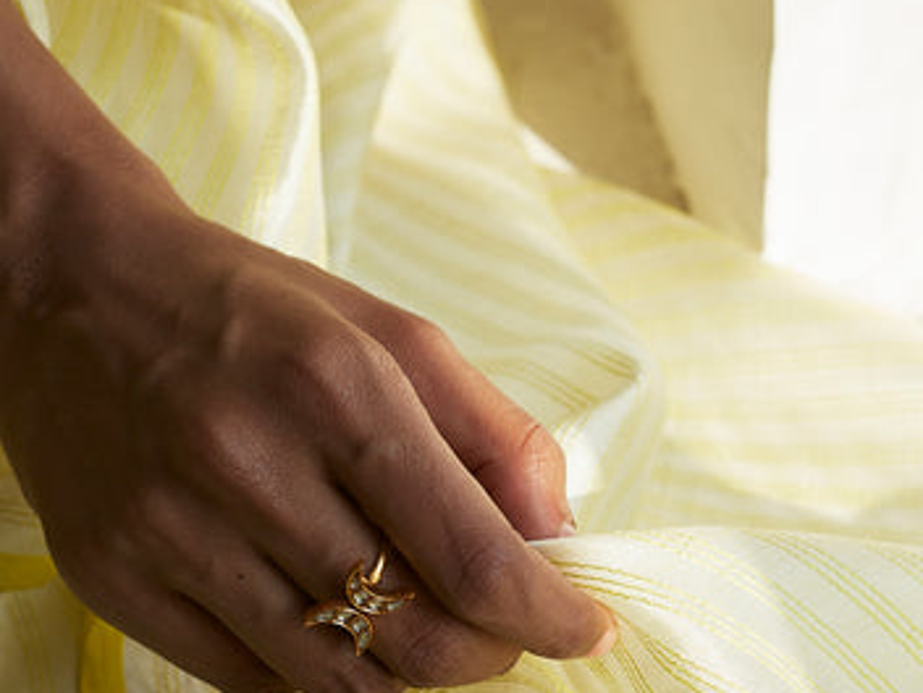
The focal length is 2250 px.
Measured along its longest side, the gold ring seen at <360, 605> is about 21 millimeters.
